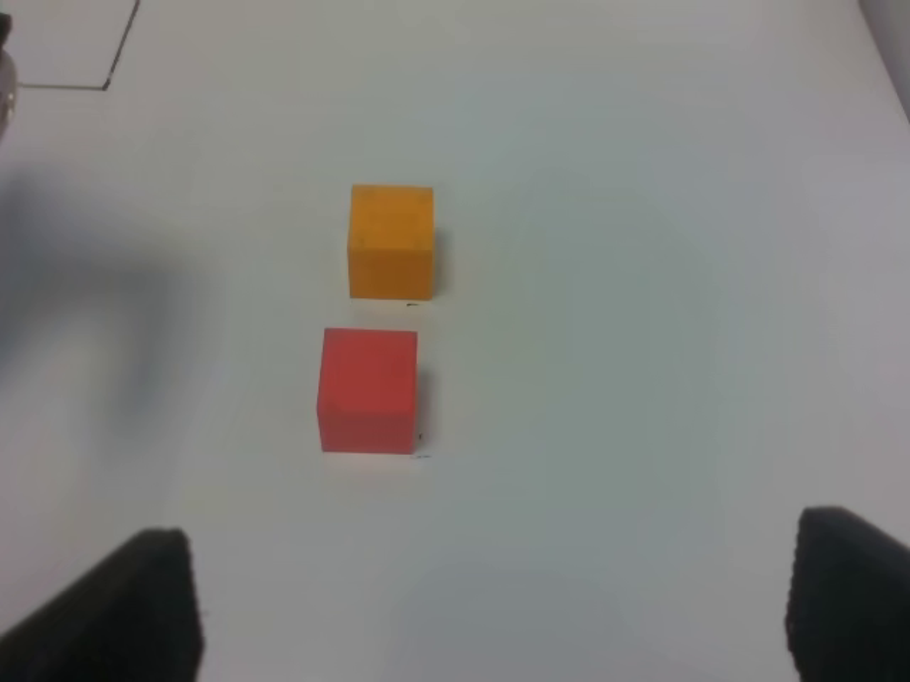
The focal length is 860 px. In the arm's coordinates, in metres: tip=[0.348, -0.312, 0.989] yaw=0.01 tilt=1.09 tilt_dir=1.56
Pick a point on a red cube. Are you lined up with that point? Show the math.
Red cube: at (368, 390)
Spot straight below the gripper: below the image
Gap right in the image: about -0.023 m
Gap up in the image: about 0.164 m
Image right, in the arm's axes = (cos(yaw), sin(yaw)) = (cos(0.01), sin(0.01)) = (1.000, 0.010)
Image up, in the arm's axes = (-sin(yaw), cos(yaw)) = (-0.010, 1.000)
Move = gap right * image right + gap up * image up = -0.023 * (1.000, 0.010) + 0.164 * (-0.010, 1.000) = (-0.025, 0.164) m
New position = tip + move = (0.348, -0.312) + (-0.025, 0.164) = (0.323, -0.148) m
Length of the move = sqrt((-0.025)^2 + 0.164^2) = 0.166 m
Lined up (within 0.02 m)? 0.166 >= 0.02, so no
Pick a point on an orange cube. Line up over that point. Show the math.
Orange cube: at (391, 242)
Spot straight below the gripper: below the image
Gap right in the image: about -0.017 m
Gap up in the image: about 0.247 m
Image right, in the arm's axes = (cos(yaw), sin(yaw)) = (cos(0.01), sin(0.01)) = (1.000, 0.010)
Image up, in the arm's axes = (-sin(yaw), cos(yaw)) = (-0.010, 1.000)
Move = gap right * image right + gap up * image up = -0.017 * (1.000, 0.010) + 0.247 * (-0.010, 1.000) = (-0.019, 0.247) m
New position = tip + move = (0.348, -0.312) + (-0.019, 0.247) = (0.329, -0.065) m
Length of the move = sqrt((-0.019)^2 + 0.247^2) = 0.248 m
Already lined up (within 0.02 m)? 0.248 >= 0.02, so no
